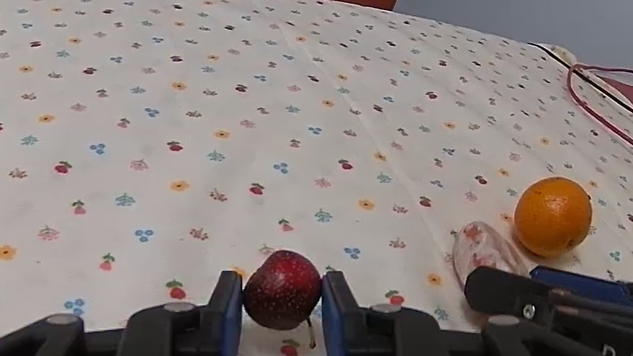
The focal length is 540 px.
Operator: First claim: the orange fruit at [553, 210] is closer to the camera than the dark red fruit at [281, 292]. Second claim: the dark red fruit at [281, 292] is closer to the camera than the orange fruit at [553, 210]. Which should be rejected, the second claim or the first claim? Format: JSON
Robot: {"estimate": "the first claim"}
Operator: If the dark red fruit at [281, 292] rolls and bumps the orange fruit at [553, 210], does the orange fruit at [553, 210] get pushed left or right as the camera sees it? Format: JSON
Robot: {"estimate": "right"}
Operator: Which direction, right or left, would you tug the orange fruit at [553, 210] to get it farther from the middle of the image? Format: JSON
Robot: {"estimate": "right"}
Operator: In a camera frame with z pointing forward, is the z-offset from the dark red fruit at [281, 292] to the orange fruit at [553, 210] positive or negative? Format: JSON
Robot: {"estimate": "positive"}
